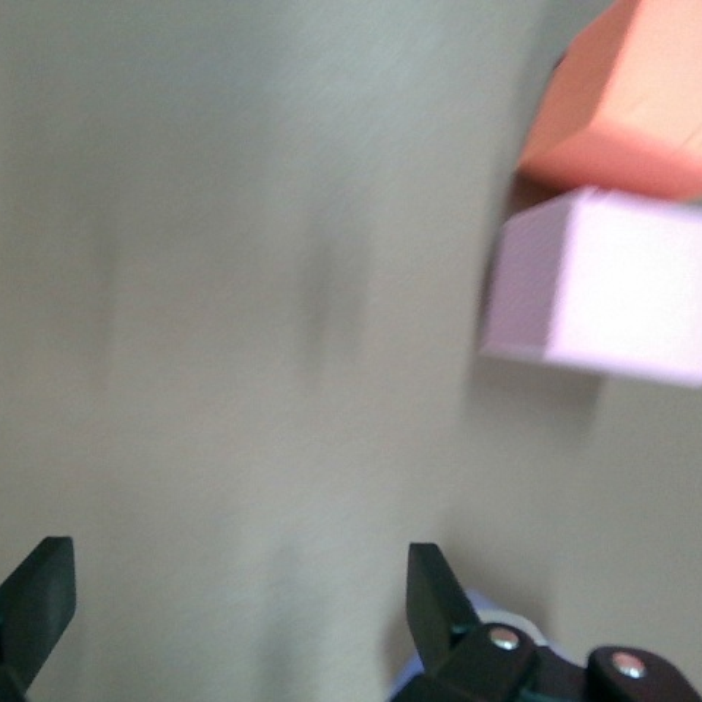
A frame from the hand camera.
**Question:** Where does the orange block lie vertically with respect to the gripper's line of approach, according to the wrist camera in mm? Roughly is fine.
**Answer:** 145 up

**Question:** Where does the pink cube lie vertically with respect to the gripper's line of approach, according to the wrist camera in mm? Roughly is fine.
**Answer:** 86 up

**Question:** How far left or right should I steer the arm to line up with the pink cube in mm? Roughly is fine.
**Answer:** 130 right

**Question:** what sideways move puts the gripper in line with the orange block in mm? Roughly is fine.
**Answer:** 140 right

